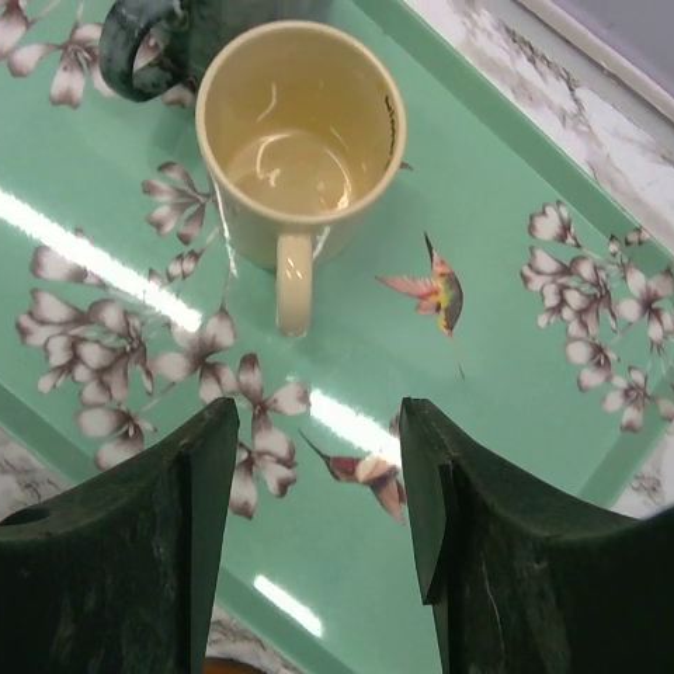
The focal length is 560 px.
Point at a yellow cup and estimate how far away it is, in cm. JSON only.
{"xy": [299, 113], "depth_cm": 27.3}
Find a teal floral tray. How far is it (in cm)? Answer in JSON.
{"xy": [70, 287], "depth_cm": 28.3}
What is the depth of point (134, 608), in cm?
7.3
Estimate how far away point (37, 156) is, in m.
0.285
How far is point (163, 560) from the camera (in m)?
0.084
